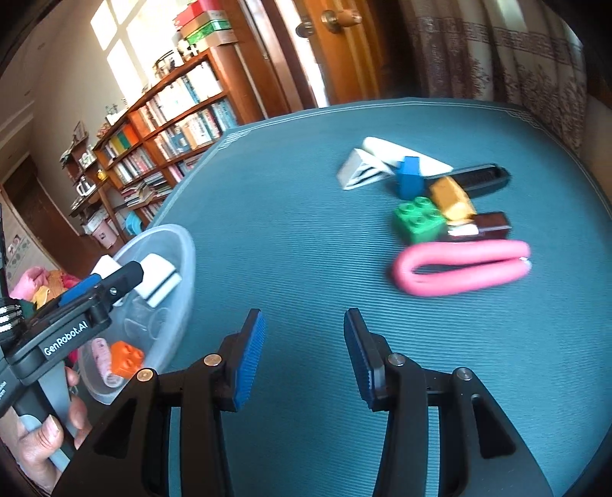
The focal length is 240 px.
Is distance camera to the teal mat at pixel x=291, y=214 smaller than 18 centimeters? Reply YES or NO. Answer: NO.
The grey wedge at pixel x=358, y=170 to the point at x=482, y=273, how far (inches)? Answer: Approx. 5.9 inches.
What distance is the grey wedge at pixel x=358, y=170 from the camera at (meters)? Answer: Approx. 0.218 meters.
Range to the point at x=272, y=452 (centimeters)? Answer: Approx. 10.9 centimeters.
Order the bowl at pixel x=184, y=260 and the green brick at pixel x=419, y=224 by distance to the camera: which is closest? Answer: The green brick.
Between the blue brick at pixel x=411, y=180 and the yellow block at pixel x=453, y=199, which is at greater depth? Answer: The blue brick.
